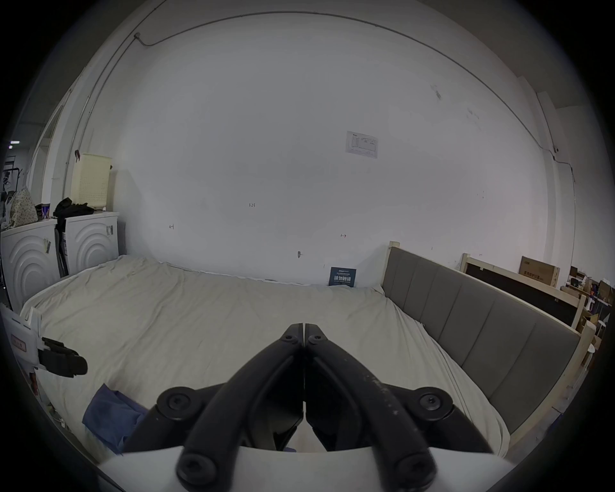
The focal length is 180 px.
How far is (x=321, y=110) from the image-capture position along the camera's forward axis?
101.3 centimetres

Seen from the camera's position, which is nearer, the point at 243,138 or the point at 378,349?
the point at 378,349

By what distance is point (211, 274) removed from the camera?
1.039 meters

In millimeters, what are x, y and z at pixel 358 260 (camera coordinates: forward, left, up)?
(1199, -347, -97)

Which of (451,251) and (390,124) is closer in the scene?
(390,124)

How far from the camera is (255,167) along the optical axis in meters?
1.069

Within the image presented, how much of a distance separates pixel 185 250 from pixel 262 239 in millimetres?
604

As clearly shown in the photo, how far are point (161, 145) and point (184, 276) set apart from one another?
106.9 cm

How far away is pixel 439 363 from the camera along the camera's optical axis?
1.328 ft

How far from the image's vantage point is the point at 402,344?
21.28 inches

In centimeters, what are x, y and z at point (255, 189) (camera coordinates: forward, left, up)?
(109.4, 33.5, 36.4)

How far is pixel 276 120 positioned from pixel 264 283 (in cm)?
106.8

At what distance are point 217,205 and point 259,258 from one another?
453 mm

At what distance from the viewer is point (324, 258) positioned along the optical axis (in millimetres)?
1187

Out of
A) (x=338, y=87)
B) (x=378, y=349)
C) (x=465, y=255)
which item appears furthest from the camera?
(x=465, y=255)

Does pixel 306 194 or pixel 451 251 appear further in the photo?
pixel 451 251

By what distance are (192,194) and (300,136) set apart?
84.0 centimetres

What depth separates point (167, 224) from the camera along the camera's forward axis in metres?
1.100

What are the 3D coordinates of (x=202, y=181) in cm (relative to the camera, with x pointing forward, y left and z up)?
(106.4, 71.7, 44.3)

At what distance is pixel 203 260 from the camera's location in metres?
1.152

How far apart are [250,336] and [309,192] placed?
0.880 meters

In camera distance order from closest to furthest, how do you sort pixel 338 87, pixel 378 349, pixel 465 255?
pixel 378 349
pixel 338 87
pixel 465 255

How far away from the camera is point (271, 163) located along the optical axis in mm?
1070
